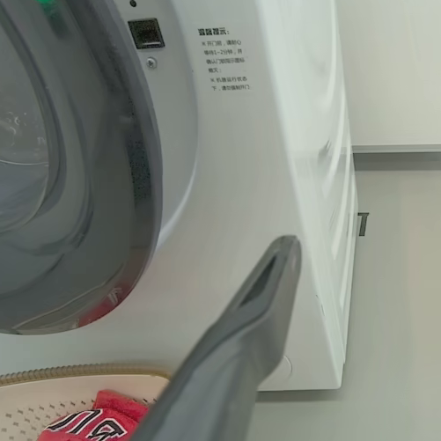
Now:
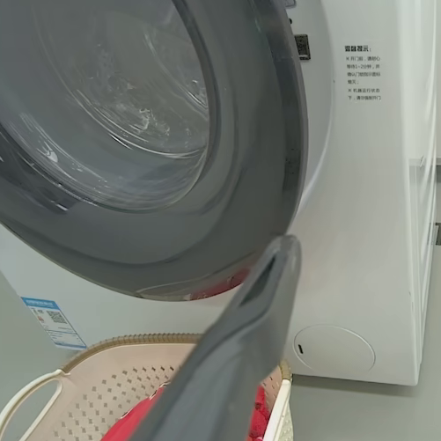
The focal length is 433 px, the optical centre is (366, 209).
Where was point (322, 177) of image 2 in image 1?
[199, 180]
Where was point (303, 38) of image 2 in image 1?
[152, 22]
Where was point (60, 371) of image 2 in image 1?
out of view
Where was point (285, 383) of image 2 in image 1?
hidden
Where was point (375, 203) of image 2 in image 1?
[263, 204]
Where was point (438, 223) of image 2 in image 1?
[361, 213]
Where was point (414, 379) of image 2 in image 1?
[336, 382]
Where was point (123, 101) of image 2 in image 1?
out of view
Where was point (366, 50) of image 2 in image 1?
[224, 33]
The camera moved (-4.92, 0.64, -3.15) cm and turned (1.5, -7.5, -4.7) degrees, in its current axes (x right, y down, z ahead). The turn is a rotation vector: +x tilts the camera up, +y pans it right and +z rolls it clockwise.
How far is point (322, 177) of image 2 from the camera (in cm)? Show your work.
Match in image 1: (199, 180)
Lens distortion: small
Without the rotation = (199, 180) rotated by (-1.5, 7.5, 4.7) degrees = (264, 182)
Disparity in x = 264 - 322 = -58 px
Pixels from centre = 264 - 366 = -102 px
Depth = (focal length * move right - pixels from centre * move ahead) / disparity = (433 * (-4.92) - (-102) * (-3.15)) / (-58) = (-2130.36 - 321.3) / (-58) = -2451.66 / (-58) = 42.3 cm
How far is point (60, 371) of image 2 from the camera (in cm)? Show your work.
Match in image 1: out of view, so can't triangulate
Depth ≈ 48.8 cm
